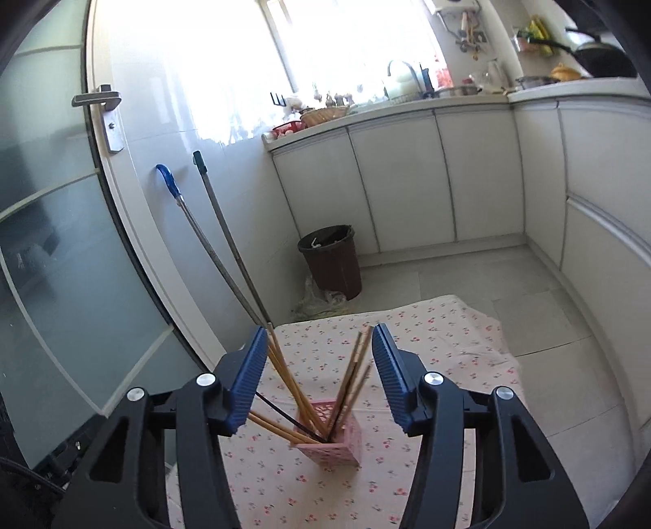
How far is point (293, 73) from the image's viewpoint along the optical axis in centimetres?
142.8

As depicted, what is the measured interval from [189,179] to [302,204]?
0.656 m

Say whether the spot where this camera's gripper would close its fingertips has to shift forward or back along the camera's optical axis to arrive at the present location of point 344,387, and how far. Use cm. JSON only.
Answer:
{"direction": "forward", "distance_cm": 15.5}

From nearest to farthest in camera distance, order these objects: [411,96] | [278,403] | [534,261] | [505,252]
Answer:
[278,403]
[534,261]
[505,252]
[411,96]

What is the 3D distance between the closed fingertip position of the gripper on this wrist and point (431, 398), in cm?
7.1

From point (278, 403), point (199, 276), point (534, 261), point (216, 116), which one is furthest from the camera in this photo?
point (534, 261)

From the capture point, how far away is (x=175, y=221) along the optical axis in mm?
612

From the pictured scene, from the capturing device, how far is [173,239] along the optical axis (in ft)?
1.976

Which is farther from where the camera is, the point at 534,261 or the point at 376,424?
the point at 534,261

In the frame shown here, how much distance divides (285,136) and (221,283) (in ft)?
2.491

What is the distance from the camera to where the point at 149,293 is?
0.426 m

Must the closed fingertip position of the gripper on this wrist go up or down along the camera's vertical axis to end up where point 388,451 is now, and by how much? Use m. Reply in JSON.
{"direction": "down", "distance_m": 0.238}

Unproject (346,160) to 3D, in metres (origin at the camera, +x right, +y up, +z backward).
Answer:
(0.118, 0.499, -1.071)

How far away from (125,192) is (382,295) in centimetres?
103.1

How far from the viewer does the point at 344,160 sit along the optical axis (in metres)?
1.076

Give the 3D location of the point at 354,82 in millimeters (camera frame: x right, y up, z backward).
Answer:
(227, 1263, -1344)

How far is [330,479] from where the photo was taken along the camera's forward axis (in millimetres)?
277

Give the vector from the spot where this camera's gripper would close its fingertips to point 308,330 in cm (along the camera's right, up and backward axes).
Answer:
(-3.4, -11.8, -49.1)

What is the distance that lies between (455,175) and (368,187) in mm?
417

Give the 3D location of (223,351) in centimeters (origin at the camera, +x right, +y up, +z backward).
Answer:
(-25.0, -21.2, -58.9)

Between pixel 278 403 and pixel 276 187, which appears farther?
pixel 276 187

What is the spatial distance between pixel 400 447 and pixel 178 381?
45.8 cm

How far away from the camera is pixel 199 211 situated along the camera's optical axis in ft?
2.329

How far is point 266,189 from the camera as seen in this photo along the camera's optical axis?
3.598ft

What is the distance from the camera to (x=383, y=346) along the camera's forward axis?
0.098m

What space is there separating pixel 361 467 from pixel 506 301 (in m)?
0.847
